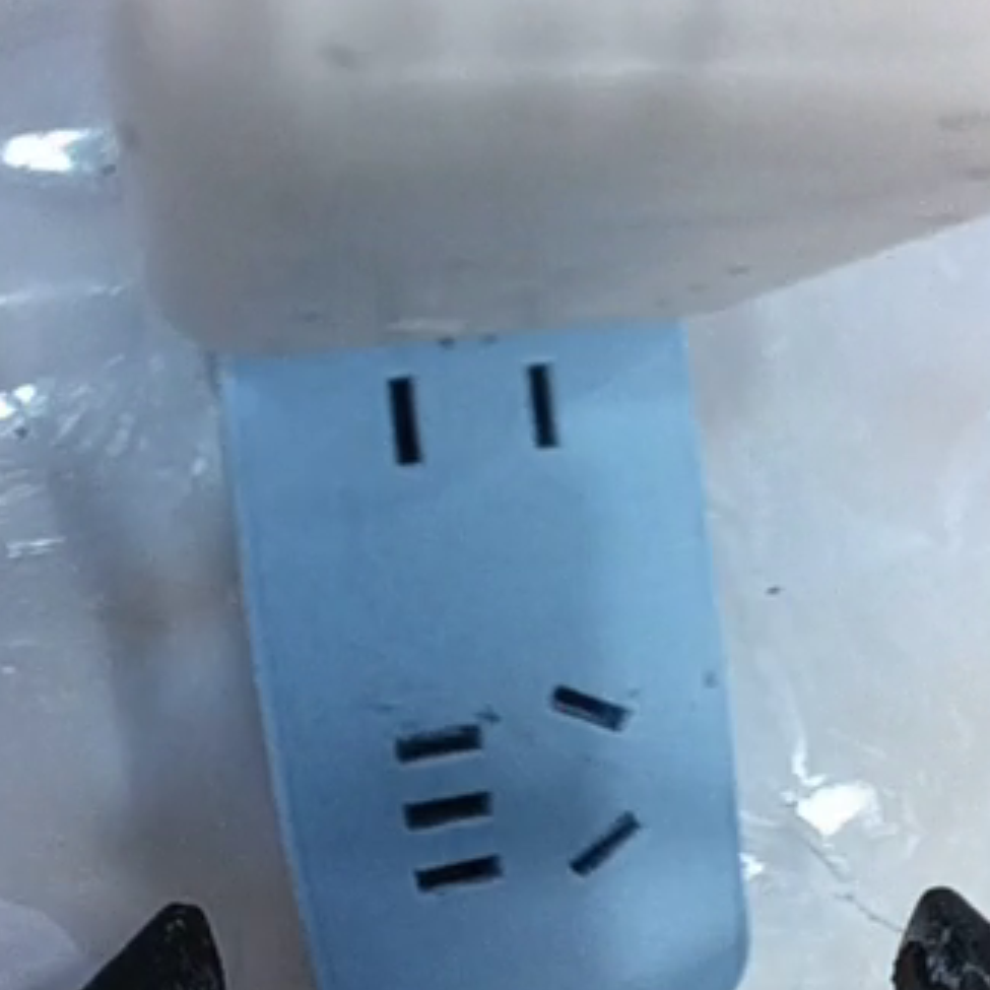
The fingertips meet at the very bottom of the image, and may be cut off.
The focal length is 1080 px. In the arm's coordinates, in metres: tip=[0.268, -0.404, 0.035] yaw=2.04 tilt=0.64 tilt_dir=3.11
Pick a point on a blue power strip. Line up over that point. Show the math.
Blue power strip: at (485, 610)
Spot straight below the gripper: (532, 925)
Offset right in the image ≈ -0.005 m
Offset up in the image ≈ 0.034 m
Image right, in the arm's axes = (cos(yaw), sin(yaw)) = (cos(2.04), sin(2.04)) = (-0.452, 0.892)
Image up, in the arm's axes = (-sin(yaw), cos(yaw)) = (-0.892, -0.452)
Move = offset right × image right + offset up × image up = -0.005 × (-0.452, 0.892) + 0.034 × (-0.892, -0.452) = (-0.028, -0.020) m
Goal = tip + move = (0.268, -0.404) + (-0.028, -0.020) = (0.240, -0.424) m
Distance to move = √((-0.028)² + (-0.020)²) = 0.034 m
Already lined up (within 0.02 m)? 0.034 ≥ 0.02, so no
